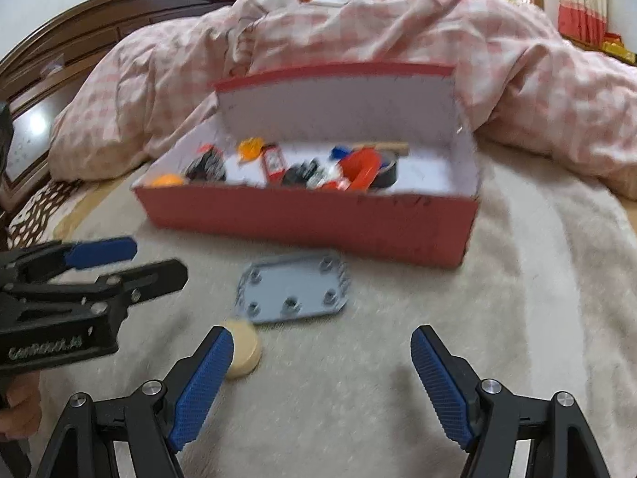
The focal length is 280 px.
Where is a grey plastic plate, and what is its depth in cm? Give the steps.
Location: (298, 285)
Endpoints: (237, 295), (349, 278)
Size in pixels = √((349 − 237)² + (295 − 278)²) = 113 px
Physical size ≈ 6.7 cm
Depth = focal length × physical size / size in pixels = 280 × 6.7 / 113 = 16.6 cm
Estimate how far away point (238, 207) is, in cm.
17.9
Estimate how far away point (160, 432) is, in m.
0.05
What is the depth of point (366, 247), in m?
0.17
